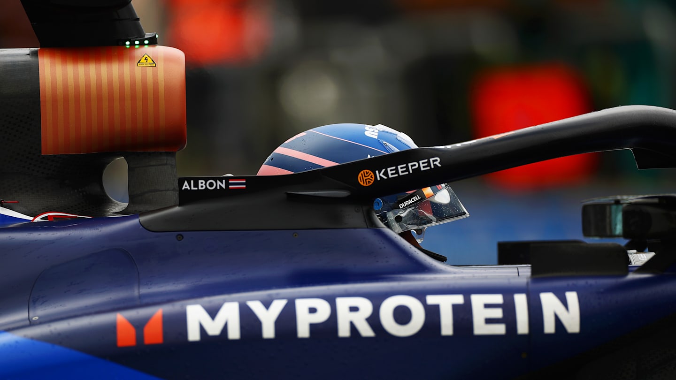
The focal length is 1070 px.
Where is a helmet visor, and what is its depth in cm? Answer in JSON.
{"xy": [419, 208], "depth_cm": 178.7}
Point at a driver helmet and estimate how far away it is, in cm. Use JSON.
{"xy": [367, 147], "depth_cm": 176.5}
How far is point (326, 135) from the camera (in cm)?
178.3
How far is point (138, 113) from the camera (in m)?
1.381
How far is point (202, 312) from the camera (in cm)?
123.1
